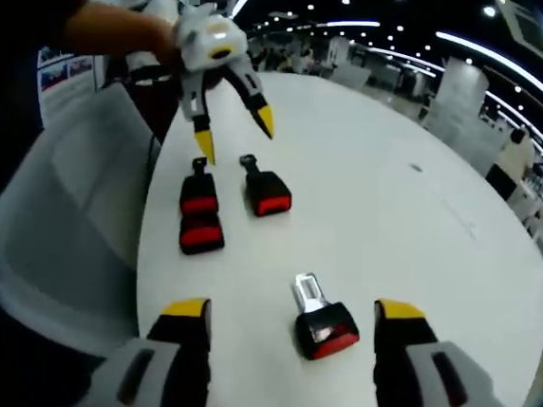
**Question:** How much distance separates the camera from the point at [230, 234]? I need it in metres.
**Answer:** 0.242 metres

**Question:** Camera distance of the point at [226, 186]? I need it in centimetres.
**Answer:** 30.8 centimetres

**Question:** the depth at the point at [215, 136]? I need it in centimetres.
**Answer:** 44.1 centimetres

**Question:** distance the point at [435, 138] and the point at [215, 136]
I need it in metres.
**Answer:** 1.035 metres

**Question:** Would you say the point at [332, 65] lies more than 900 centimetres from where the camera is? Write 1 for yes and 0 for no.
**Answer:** 0

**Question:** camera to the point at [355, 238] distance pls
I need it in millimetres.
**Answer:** 249 millimetres

